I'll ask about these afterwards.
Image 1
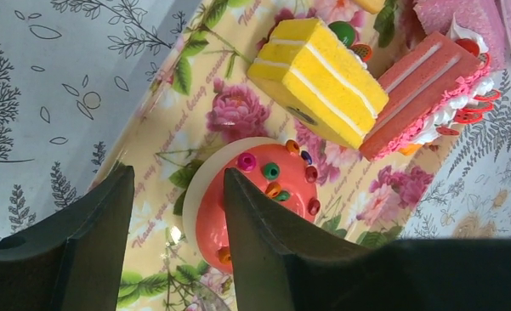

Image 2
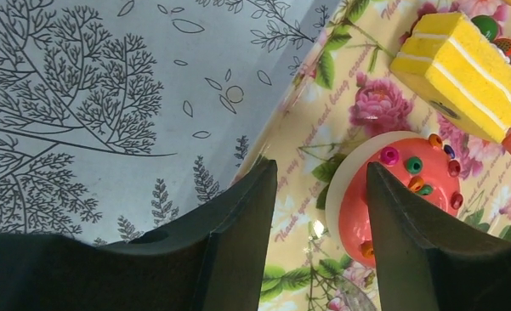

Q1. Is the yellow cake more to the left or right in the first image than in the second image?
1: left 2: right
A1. 1

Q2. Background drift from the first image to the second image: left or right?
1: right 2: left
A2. 1

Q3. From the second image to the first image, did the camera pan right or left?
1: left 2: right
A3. 2

